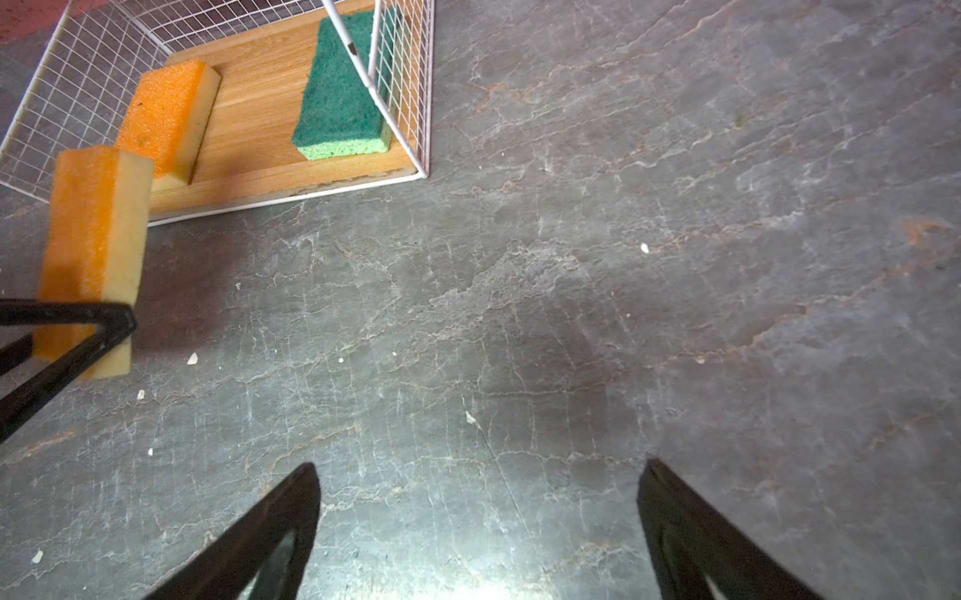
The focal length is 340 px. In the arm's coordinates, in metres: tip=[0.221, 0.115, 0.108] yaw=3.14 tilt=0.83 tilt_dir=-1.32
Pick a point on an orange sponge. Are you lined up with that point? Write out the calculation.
Orange sponge: pixel (168, 113)
Going straight down, the gripper lands at: (520, 450)
Offset right in the image ≈ -0.285 m
Offset up in the image ≈ 0.252 m
Image right, in the arm's axes = (cos(yaw), sin(yaw)) = (cos(3.14), sin(3.14)) = (-1.000, 0.002)
Image up, in the arm's axes = (-sin(yaw), cos(yaw)) = (-0.002, -1.000)
Move = offset right * image right + offset up * image up = -0.285 * (-1.000, 0.002) + 0.252 * (-0.002, -1.000) = (0.284, -0.253) m
New position = tip + move = (0.221, 0.115) + (0.284, -0.253) = (0.505, -0.138) m
Length of the move = sqrt(0.284^2 + (-0.253)^2) = 0.380 m
Lined up (within 0.02 m)? 0.380 >= 0.02, so no
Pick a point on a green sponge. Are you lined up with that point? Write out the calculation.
Green sponge: pixel (342, 126)
Going straight down, the gripper lands at: (520, 450)
Offset right in the image ≈ -0.108 m
Offset up in the image ≈ 0.197 m
Image right, in the arm's axes = (cos(yaw), sin(yaw)) = (cos(3.14), sin(3.14)) = (-1.000, 0.002)
Image up, in the arm's axes = (-sin(yaw), cos(yaw)) = (-0.002, -1.000)
Move = offset right * image right + offset up * image up = -0.108 * (-1.000, 0.002) + 0.197 * (-0.002, -1.000) = (0.108, -0.197) m
New position = tip + move = (0.221, 0.115) + (0.108, -0.197) = (0.329, -0.082) m
Length of the move = sqrt(0.108^2 + (-0.197)^2) = 0.225 m
Lined up (within 0.02 m)? 0.225 >= 0.02, so no
